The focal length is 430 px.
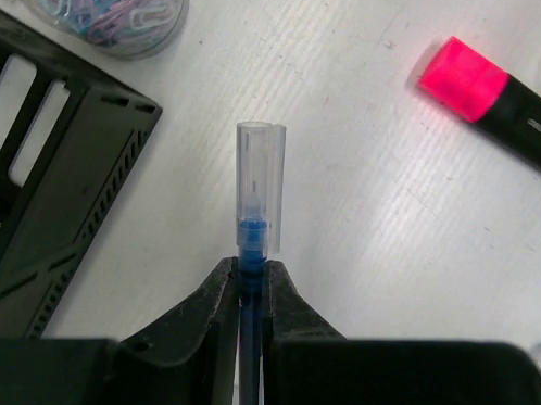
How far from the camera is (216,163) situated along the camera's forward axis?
8.65 inches

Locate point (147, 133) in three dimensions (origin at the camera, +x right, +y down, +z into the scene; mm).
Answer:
(-61, -34, 212)

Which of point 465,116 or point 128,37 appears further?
point 465,116

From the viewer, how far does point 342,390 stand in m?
0.031

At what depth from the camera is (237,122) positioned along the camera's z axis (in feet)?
0.711

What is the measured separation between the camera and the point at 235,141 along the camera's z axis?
218 millimetres

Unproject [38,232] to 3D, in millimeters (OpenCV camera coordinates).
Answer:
(-85, 11, 155)

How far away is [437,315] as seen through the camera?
0.229 metres

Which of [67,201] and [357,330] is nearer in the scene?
[67,201]

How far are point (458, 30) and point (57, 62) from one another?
17.9cm

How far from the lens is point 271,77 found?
214mm

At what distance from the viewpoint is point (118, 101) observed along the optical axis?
0.159 meters

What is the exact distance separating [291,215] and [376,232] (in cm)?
4.5

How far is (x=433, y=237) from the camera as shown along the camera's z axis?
0.223 m

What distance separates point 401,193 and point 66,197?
0.514 ft

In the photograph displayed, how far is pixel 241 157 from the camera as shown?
13.6 cm

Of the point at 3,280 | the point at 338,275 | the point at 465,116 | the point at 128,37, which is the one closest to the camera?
the point at 3,280

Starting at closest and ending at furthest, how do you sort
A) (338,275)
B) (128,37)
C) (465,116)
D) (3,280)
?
(3,280) < (128,37) < (465,116) < (338,275)

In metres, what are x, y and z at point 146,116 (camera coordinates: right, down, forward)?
(-0.057, -0.039, 0.197)

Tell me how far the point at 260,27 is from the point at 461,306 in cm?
17.9

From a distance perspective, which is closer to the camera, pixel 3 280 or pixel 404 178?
pixel 3 280

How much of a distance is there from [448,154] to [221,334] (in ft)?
0.575

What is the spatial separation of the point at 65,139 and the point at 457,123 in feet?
0.587
